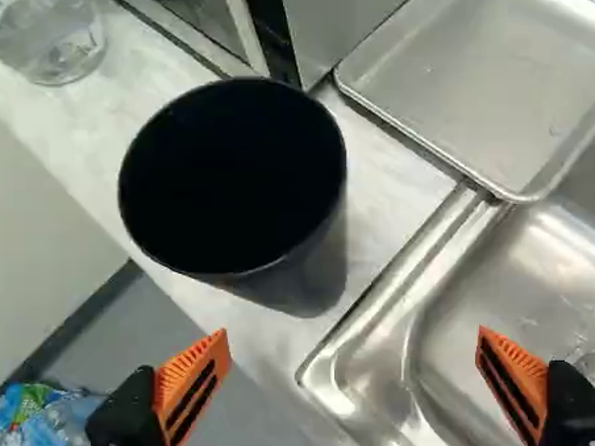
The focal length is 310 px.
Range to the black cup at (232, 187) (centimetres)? 19.6 cm
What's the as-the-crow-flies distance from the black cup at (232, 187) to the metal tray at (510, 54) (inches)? 13.8 in
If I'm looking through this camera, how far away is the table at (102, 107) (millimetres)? 410 mm
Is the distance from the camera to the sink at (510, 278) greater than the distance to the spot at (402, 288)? yes
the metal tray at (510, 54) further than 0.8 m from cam no
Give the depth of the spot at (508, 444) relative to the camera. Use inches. 13.5 in
